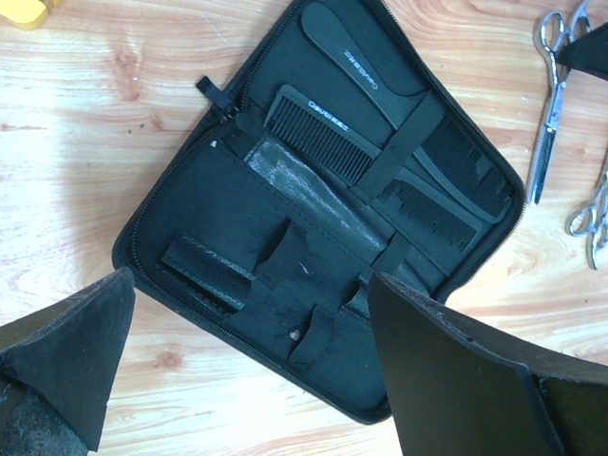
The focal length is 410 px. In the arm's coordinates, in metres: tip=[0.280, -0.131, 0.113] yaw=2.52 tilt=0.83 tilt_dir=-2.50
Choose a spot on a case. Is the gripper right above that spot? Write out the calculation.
Case: at (337, 180)
Going straight down, the gripper lands at: (203, 247)
Offset right in the picture ~ 0.088 m
Offset up in the picture ~ 0.038 m
Picture right, in the arm's axes = (cos(yaw), sin(yaw)) = (cos(2.52), sin(2.52)) = (-0.813, 0.582)
Picture up, in the arm's axes = (-sin(yaw), cos(yaw)) = (-0.582, -0.813)
Move = offset right * picture right + offset up * picture up = 0.088 * (-0.813, 0.582) + 0.038 * (-0.582, -0.813) = (-0.094, 0.020) m
New position = tip + move = (0.280, -0.131) + (-0.094, 0.020) = (0.186, -0.111) m
Distance to move = sqrt((-0.094)**2 + 0.020**2) = 0.096 m
Lined up (within 0.02 m)? 0.096 >= 0.02, so no
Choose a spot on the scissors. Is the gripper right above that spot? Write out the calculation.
Scissors: at (567, 28)
Going straight down, the gripper lands at: (203, 247)
Offset right in the picture ~ 0.292 m
Offset up in the picture ~ 0.160 m
Picture right, in the arm's axes = (cos(yaw), sin(yaw)) = (cos(2.52), sin(2.52)) = (-0.813, 0.582)
Picture up, in the arm's axes = (-sin(yaw), cos(yaw)) = (-0.582, -0.813)
Move = offset right * picture right + offset up * picture up = 0.292 * (-0.813, 0.582) + 0.160 * (-0.582, -0.813) = (-0.331, 0.040) m
New position = tip + move = (0.280, -0.131) + (-0.331, 0.040) = (-0.051, -0.091) m
Distance to move = sqrt((-0.331)**2 + 0.040**2) = 0.333 m
Lined up (within 0.02 m)? 0.333 >= 0.02, so no
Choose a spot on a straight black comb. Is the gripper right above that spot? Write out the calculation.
Straight black comb: at (334, 146)
Going straight down, the gripper lands at: (203, 247)
Offset right in the picture ~ 0.083 m
Offset up in the picture ~ 0.058 m
Picture right, in the arm's axes = (cos(yaw), sin(yaw)) = (cos(2.52), sin(2.52)) = (-0.813, 0.582)
Picture up, in the arm's axes = (-sin(yaw), cos(yaw)) = (-0.582, -0.813)
Move = offset right * picture right + offset up * picture up = 0.083 * (-0.813, 0.582) + 0.058 * (-0.582, -0.813) = (-0.101, 0.001) m
New position = tip + move = (0.280, -0.131) + (-0.101, 0.001) = (0.179, -0.130) m
Distance to move = sqrt((-0.101)**2 + 0.001**2) = 0.101 m
Lined up (within 0.02 m)? 0.101 >= 0.02, so no
